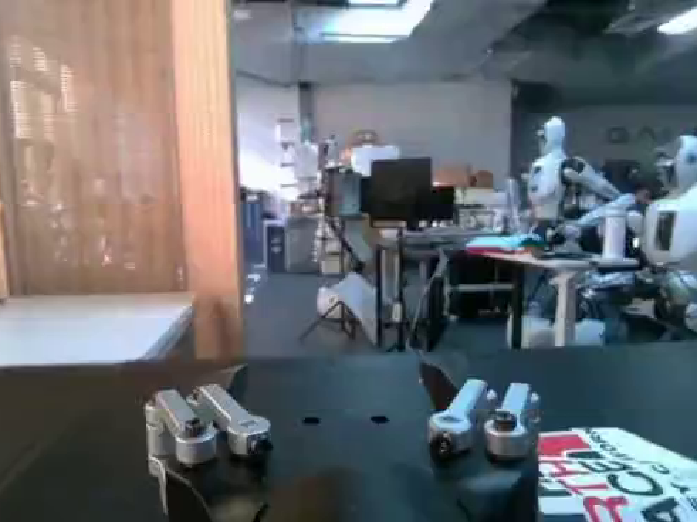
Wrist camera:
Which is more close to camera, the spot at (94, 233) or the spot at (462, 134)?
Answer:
the spot at (94, 233)
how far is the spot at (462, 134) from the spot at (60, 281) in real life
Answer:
6.92 meters
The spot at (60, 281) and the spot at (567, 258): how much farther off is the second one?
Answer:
0.53 meters
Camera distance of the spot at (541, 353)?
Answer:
0.74 meters
